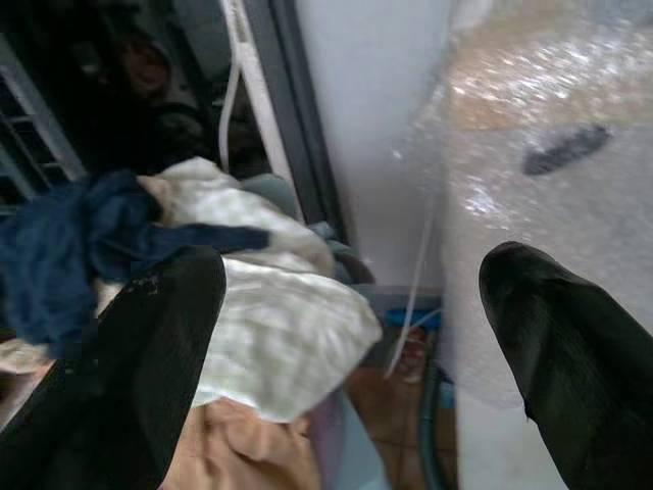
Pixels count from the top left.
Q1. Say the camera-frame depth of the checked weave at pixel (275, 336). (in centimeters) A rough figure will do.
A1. Roughly 31 centimeters from the viewpoint.

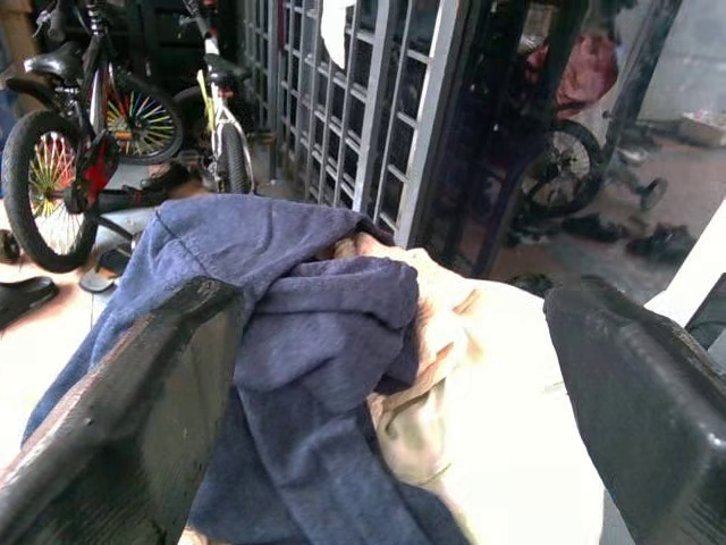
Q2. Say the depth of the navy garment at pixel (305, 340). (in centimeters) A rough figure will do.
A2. Roughly 19 centimeters from the viewpoint.

